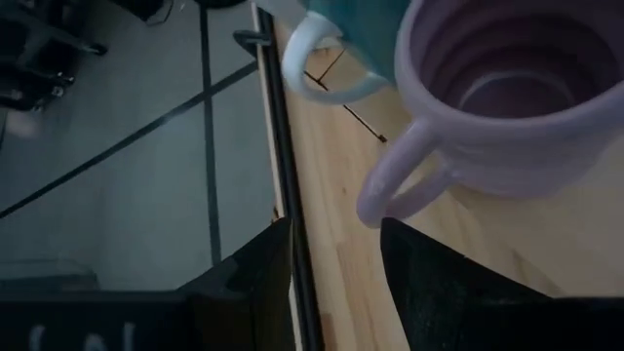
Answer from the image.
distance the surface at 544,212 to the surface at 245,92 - 174 centimetres
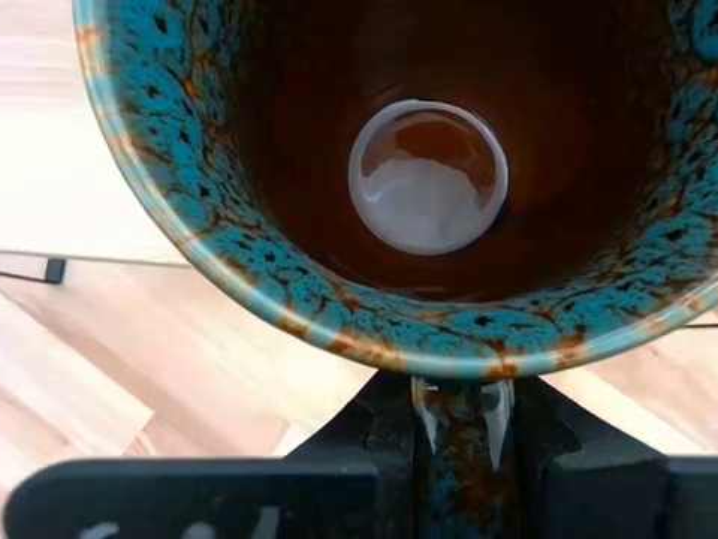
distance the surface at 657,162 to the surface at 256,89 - 9 centimetres
